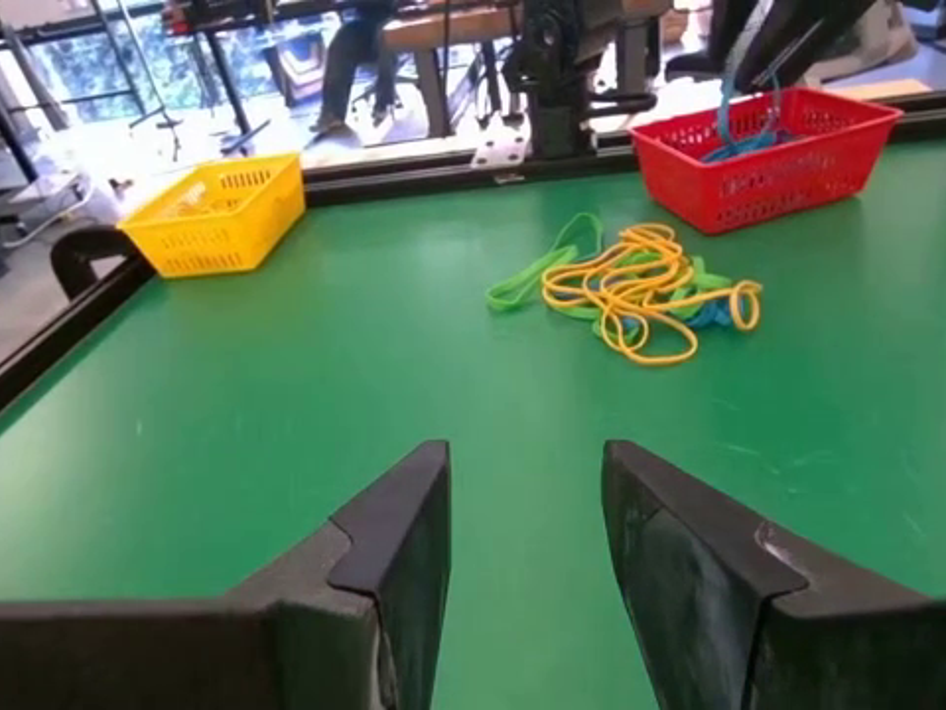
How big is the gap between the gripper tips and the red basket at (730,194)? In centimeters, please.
Approx. 37.7 centimeters.

